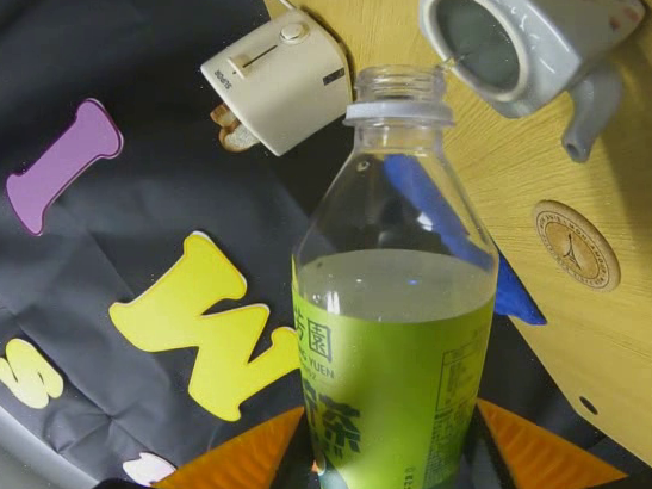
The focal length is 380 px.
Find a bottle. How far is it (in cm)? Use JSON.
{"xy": [397, 258], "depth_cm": 9.1}
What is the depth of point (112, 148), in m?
0.50
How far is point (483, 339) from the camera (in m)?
0.10
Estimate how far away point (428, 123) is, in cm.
9.7
